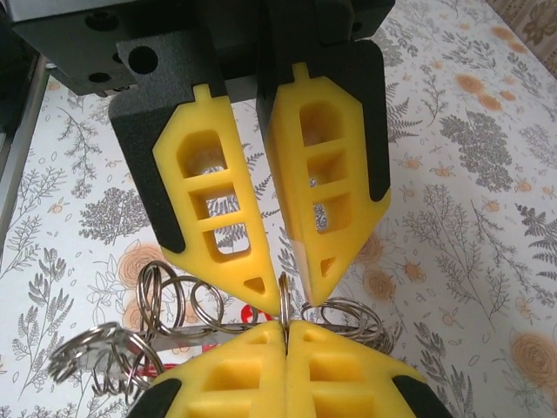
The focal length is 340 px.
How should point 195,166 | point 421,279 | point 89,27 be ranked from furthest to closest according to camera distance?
point 421,279 > point 195,166 > point 89,27

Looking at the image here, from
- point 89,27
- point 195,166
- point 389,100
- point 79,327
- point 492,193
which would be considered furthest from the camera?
point 389,100

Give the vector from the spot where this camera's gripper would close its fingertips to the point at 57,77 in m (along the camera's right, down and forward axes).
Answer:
(-0.066, -0.074, 0.005)

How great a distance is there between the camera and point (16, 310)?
25.6 cm

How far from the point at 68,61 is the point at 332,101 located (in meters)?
0.066

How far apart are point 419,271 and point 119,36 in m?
0.304

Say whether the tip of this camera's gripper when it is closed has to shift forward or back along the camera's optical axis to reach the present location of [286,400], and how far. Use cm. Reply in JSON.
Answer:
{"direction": "back", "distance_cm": 3.6}

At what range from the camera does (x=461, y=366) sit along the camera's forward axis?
0.894 ft

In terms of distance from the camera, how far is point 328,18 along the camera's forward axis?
0.255 feet

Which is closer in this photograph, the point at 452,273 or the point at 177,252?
the point at 177,252

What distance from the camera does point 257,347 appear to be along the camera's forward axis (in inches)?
2.97

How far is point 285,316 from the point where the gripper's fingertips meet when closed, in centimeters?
0.6

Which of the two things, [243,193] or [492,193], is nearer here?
[243,193]

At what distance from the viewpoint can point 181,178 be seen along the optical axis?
0.081 meters

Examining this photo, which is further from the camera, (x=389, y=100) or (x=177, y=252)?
(x=389, y=100)

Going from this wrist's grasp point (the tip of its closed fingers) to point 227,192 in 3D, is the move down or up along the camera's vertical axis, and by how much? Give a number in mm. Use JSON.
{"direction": "up", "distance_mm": 40}

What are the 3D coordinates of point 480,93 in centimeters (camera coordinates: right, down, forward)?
(28.0, -16.1, 47.1)

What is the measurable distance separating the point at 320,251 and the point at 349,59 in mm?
49

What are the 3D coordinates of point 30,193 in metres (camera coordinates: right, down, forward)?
(-0.230, -0.014, 0.309)

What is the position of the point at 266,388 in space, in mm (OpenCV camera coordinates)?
(-3, 32, 60)

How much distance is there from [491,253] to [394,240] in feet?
0.325

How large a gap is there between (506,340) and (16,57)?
56.9 centimetres

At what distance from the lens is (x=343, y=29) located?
3.10 inches

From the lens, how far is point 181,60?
0.076m

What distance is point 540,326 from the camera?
0.977ft

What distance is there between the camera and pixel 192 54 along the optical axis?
7.6 centimetres

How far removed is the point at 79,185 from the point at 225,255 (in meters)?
0.289
